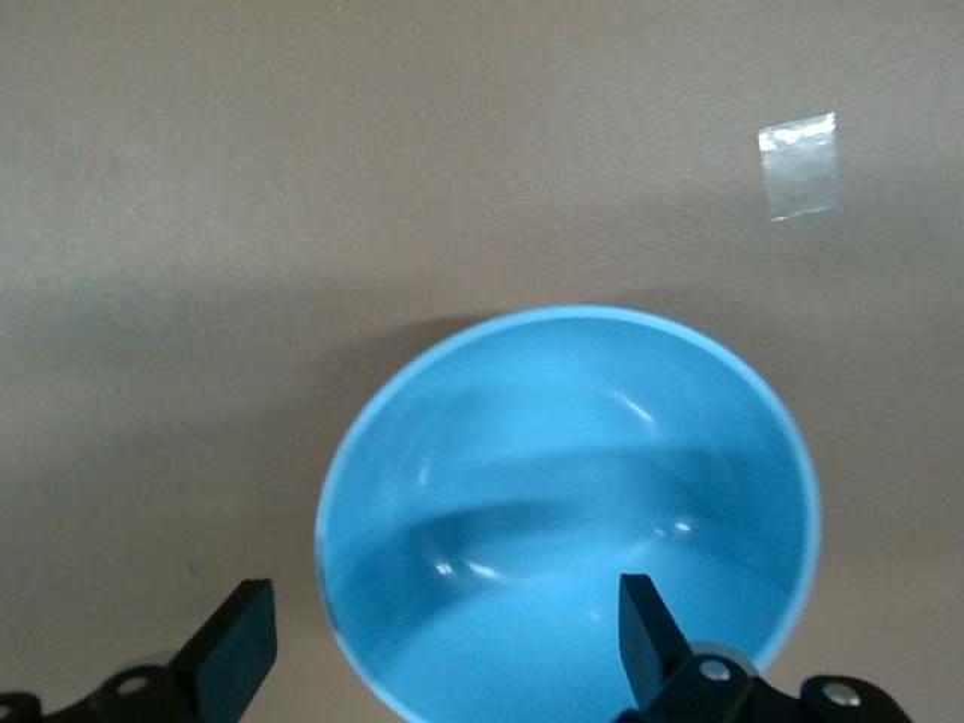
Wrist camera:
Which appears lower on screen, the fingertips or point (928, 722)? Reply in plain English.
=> In the 2D image, point (928, 722) appears lower than the fingertips.
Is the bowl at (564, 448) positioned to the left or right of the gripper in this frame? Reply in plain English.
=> I'd say right.
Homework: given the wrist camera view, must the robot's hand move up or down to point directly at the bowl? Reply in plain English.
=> I'd say up.
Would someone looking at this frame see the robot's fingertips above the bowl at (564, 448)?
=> No.
